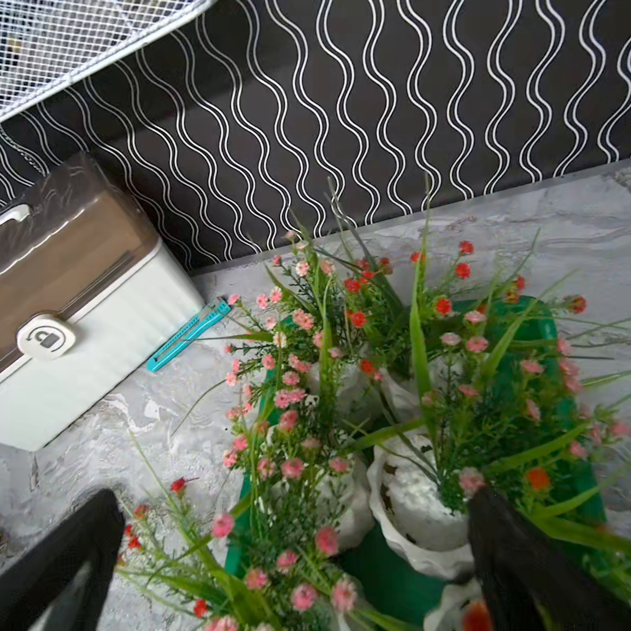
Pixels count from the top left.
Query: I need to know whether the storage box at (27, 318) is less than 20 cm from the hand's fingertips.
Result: no
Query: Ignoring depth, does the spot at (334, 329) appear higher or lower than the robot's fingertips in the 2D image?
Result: higher
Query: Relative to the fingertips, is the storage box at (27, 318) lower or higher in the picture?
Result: higher
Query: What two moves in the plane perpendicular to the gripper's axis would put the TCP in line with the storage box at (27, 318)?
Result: left: 31.4 cm; down: 10.2 cm
